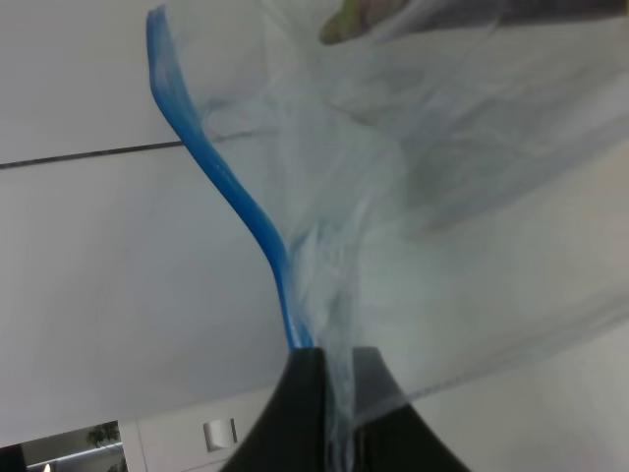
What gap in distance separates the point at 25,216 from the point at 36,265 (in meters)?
0.038

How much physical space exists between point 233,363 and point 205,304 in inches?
1.97

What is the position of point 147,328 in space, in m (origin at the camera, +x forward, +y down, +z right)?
(0.440, 0.066, -0.122)

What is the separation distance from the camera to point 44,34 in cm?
45.7

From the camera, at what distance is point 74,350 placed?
0.433 m

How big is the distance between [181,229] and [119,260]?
1.98 inches

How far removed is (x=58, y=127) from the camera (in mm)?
456

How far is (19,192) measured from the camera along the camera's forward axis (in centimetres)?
44.7

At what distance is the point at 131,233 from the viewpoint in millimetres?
446

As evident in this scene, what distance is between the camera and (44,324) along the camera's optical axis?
433mm

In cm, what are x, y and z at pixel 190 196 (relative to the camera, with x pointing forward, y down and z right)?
(45.4, -3.3, -9.4)

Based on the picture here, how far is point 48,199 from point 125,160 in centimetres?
6.2

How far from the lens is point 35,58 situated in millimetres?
456

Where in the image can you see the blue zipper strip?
(231, 202)

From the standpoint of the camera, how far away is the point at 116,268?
17.40 inches

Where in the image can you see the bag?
(442,167)
